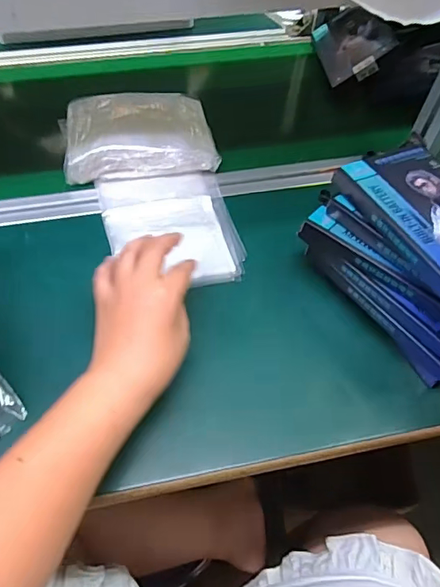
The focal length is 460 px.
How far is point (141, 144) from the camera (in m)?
0.54
